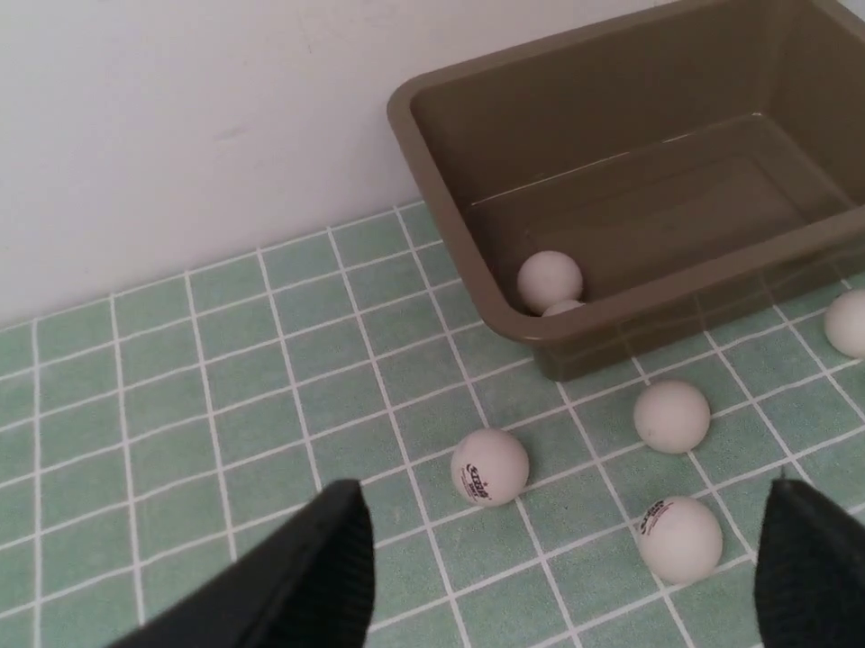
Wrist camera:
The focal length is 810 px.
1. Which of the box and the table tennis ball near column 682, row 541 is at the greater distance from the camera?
the box
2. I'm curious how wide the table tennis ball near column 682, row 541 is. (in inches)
1.5 inches
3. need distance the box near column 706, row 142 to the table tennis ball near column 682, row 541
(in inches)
13.0 inches
